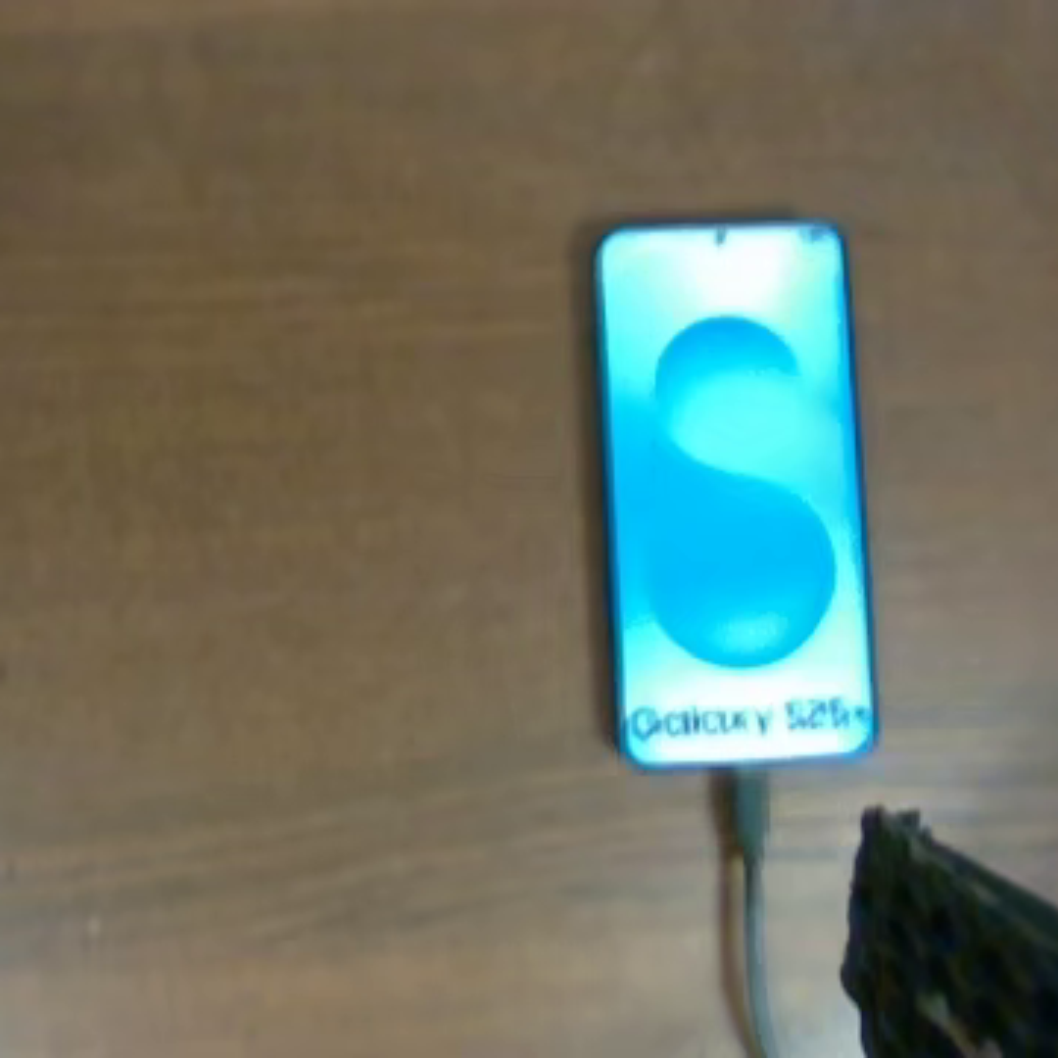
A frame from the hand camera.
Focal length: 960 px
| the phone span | 15.8 cm |
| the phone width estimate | 7.4 cm |
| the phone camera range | 27.9 cm |
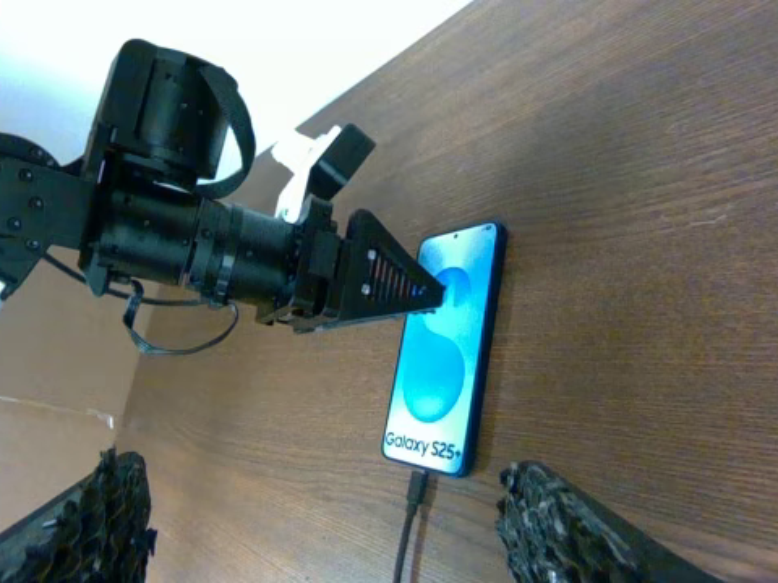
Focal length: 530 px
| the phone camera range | 33.5 cm |
